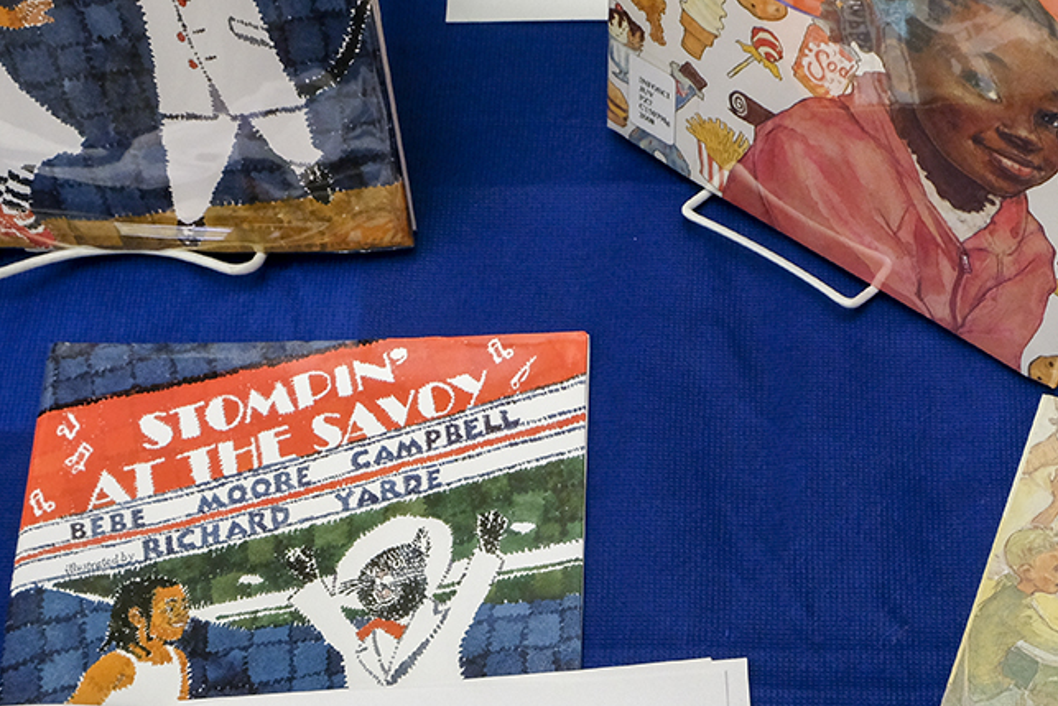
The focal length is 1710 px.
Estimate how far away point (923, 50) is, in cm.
62.0
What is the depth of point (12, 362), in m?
0.728
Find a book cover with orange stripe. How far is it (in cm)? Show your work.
Pixel: (298, 515)
Edge pixels: (20, 557), (586, 479)
Size in pixels = sqrt((586 - 20)^2 + (557 - 479)^2) = 571 px
Actual size ≈ 23.0 cm
Distance = focal length * actual size / size in pixels = 1710 * 23.0 / 571 = 68.9 cm
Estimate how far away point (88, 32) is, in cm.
64.6
